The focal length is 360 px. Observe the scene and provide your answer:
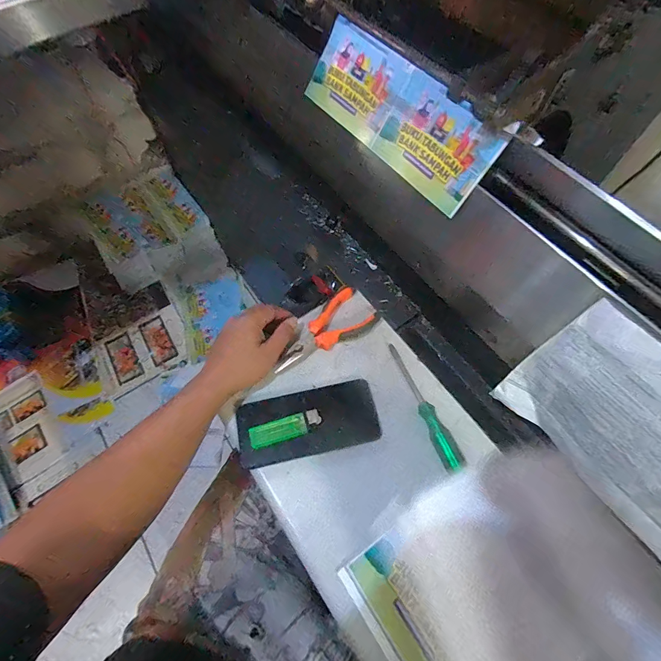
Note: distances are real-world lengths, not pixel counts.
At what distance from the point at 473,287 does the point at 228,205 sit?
3.237ft

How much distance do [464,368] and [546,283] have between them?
7.12 inches

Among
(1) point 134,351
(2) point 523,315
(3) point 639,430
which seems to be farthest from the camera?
(1) point 134,351

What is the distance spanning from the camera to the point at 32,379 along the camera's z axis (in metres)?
1.162

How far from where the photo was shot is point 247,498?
497mm

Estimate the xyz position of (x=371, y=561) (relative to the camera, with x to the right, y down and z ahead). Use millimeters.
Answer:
(41, 234, 364)

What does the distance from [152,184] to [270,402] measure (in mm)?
1201

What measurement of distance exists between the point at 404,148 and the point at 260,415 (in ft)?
1.257

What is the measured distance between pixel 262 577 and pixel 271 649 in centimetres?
7.0

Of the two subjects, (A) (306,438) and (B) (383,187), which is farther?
(B) (383,187)

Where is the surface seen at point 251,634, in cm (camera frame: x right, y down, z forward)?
(-8.6, 33.1, 39.0)

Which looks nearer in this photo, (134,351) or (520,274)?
(520,274)

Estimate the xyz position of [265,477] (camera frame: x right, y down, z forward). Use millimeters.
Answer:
(-74, 166, 406)

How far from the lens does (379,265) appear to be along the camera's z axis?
687mm

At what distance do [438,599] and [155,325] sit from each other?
115.5cm

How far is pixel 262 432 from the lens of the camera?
1.338 ft

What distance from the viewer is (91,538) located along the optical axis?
31.3 centimetres

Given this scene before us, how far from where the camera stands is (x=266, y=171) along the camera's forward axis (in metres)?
1.166

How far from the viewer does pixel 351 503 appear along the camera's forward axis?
39.7cm

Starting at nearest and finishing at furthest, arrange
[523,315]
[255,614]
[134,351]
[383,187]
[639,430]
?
[639,430]
[255,614]
[523,315]
[383,187]
[134,351]

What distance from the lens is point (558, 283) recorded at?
530 millimetres

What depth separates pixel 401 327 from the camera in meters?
0.644
